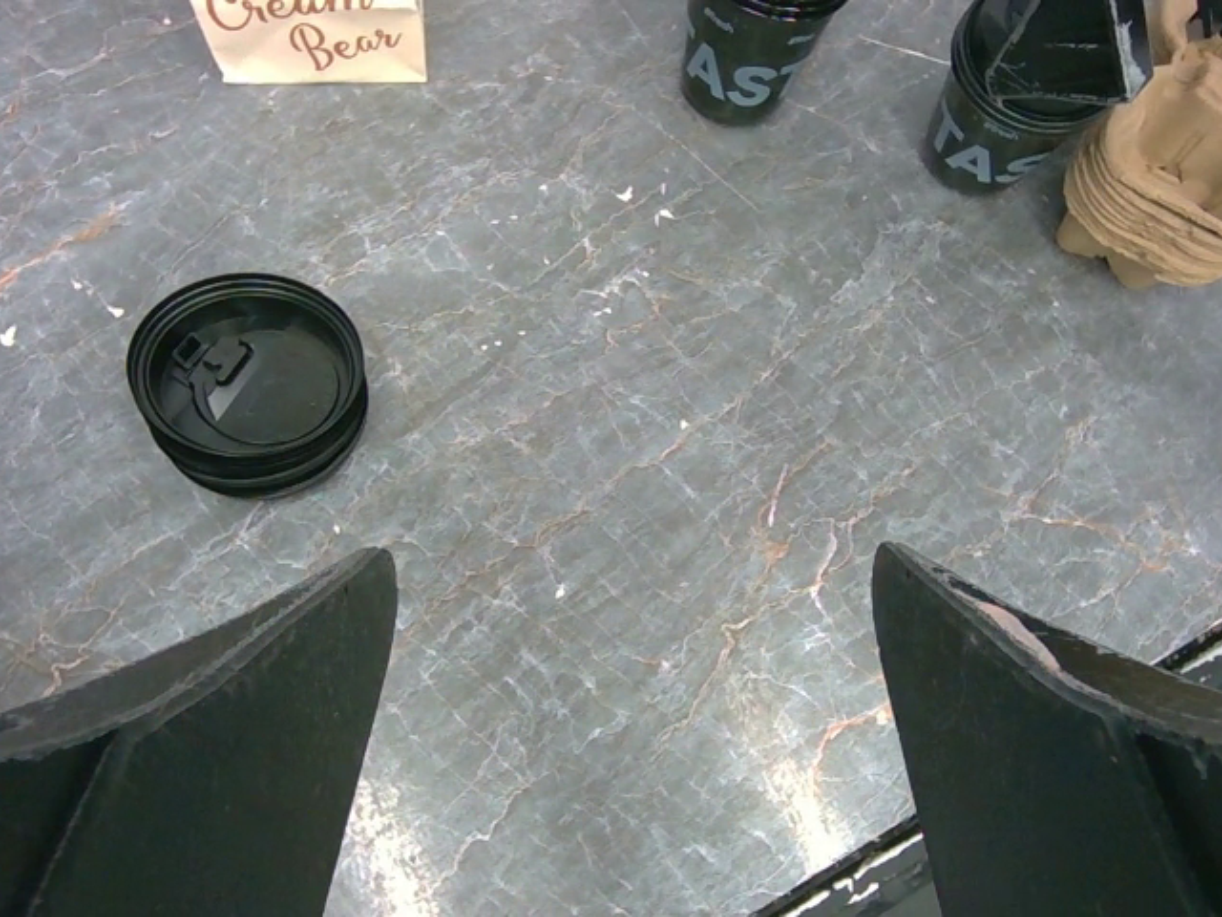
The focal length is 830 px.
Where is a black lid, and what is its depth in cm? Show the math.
Position in the image: (249, 386)
Edge pixels: (153, 433), (356, 331)
Size in pixels = √((356 - 153)² + (433 - 331)²) = 227 px
Physical size ≈ 9.2 cm
Depth = focal length · physical size / size in pixels = 830 · 9.2 / 227 = 33.6 cm
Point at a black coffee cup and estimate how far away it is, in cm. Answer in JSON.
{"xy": [726, 90], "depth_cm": 46.0}
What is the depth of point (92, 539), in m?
0.364
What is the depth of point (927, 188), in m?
0.501
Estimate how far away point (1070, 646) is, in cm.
9.6
